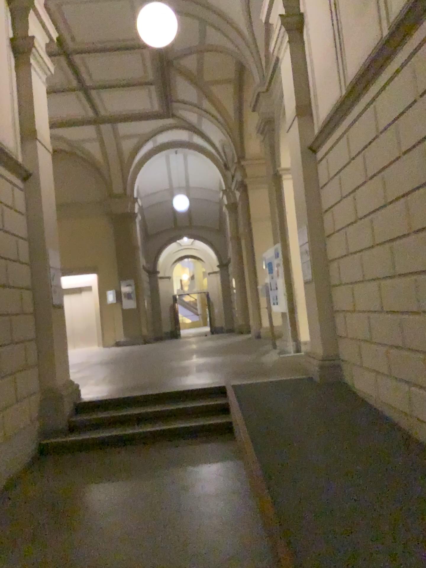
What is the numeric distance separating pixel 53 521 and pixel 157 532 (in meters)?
0.80

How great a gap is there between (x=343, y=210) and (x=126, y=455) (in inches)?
126

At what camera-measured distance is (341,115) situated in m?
4.61

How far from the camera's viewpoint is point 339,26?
4492 mm

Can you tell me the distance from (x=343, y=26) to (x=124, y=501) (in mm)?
4455

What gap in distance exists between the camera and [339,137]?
15.5ft

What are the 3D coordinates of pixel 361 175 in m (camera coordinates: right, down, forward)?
(1.34, -0.92, 4.23)

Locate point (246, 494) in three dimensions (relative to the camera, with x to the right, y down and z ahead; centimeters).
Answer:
(23, 149, 325)

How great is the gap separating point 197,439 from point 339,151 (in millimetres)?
3211

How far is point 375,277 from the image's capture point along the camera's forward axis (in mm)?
4176

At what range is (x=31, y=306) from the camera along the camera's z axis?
4.95 m

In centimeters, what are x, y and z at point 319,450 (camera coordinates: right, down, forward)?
(78, 125, 342)

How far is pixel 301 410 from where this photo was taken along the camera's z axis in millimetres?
4316

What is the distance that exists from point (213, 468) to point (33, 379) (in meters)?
2.13

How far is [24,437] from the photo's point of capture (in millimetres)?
4426

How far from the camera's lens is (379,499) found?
2682 mm

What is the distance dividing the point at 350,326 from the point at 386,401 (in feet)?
3.51

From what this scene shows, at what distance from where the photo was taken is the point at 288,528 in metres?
2.58
